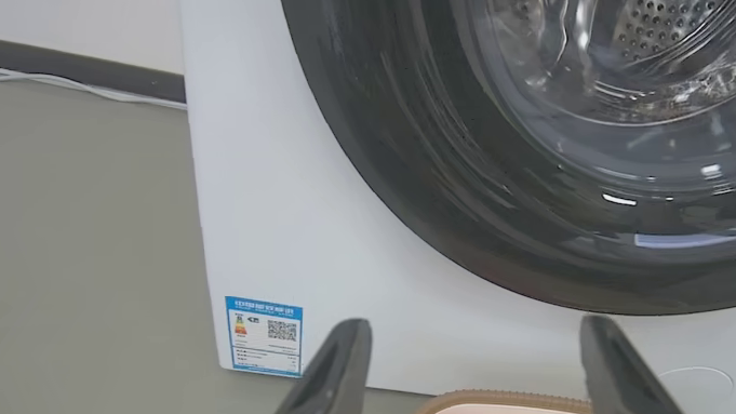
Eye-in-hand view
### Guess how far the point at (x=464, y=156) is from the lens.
Around 13.9 inches.

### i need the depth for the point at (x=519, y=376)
Around 19.6 inches.

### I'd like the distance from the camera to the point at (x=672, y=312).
Somewhere near 14.8 inches.

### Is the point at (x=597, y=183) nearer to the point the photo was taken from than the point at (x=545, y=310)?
Yes.

